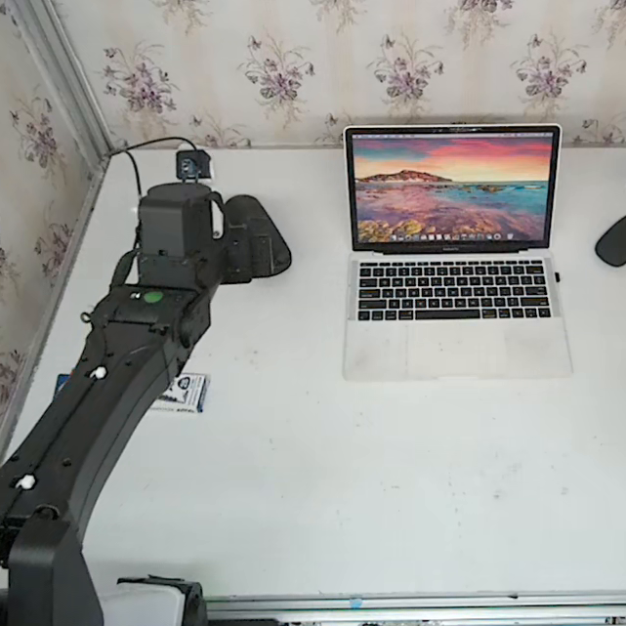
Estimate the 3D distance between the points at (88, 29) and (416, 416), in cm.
76.4
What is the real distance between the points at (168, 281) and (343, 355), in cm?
38.0
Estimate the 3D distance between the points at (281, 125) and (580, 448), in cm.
71.4
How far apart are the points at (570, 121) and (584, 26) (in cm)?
18.0
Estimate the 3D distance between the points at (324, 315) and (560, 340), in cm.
33.5
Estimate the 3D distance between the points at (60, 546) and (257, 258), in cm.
40.7
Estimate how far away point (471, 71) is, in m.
1.165
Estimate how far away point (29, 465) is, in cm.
45.2
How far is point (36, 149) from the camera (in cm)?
107.6
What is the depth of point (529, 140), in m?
0.999
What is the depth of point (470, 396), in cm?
94.3
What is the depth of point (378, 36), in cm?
112.3
